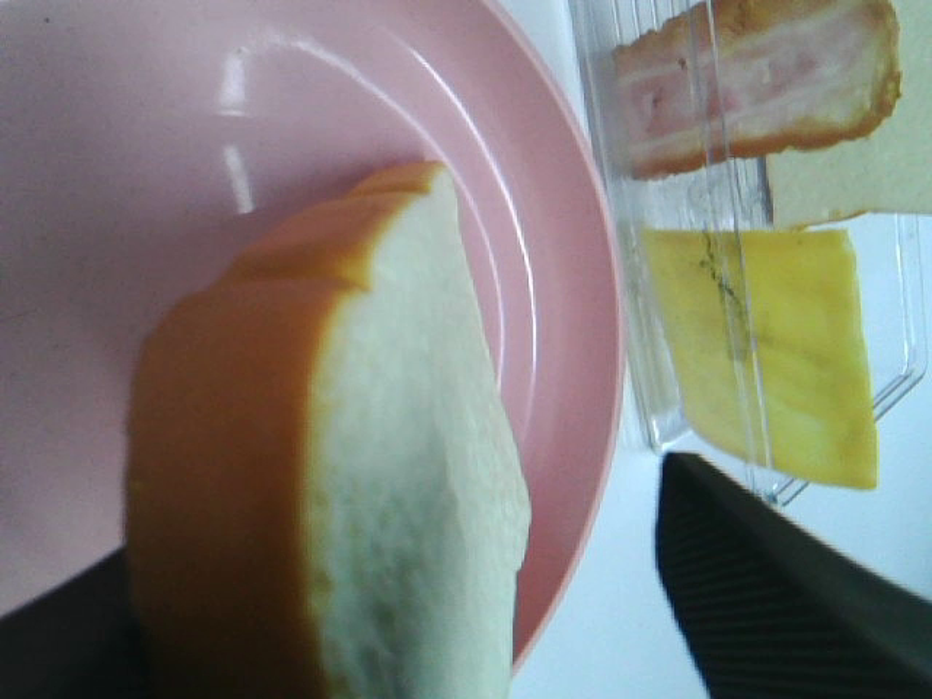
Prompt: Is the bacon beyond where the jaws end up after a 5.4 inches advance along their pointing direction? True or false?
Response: False

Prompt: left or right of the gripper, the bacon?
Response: Right

